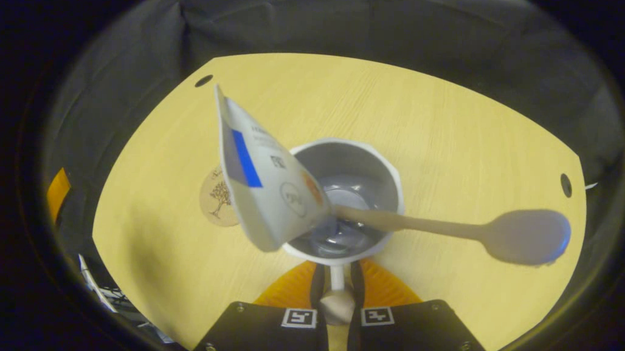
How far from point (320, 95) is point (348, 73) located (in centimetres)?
9.2

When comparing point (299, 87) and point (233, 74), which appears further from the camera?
point (233, 74)

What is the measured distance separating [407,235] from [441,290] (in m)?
0.080

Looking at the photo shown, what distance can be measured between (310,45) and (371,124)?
1.470ft

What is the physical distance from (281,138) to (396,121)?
161 mm

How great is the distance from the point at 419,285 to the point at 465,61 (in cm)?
51.8

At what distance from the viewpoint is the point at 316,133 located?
0.858ft

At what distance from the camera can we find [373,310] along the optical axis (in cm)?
6.5

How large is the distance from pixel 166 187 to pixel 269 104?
0.229m

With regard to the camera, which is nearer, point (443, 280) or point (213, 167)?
point (443, 280)

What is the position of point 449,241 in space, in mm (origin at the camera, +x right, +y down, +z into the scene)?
(141, 75, 162)

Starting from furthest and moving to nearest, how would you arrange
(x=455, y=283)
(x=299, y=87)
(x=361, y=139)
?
(x=299, y=87)
(x=361, y=139)
(x=455, y=283)

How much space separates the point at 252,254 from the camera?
0.186m

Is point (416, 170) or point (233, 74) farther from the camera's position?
point (233, 74)

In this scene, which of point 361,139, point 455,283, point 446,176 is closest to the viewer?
point 455,283

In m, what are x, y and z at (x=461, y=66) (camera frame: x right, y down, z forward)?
(0.339, -0.308, 0.309)

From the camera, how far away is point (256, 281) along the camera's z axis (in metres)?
0.170

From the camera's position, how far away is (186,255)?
19.7 centimetres

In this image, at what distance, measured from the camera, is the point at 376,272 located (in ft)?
0.348

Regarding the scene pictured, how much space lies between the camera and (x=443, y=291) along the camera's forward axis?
0.134 meters

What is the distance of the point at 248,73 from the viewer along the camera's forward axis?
0.396 meters

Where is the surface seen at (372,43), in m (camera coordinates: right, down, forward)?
(0.143, -0.394, 0.396)

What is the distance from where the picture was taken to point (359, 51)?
1.437 feet
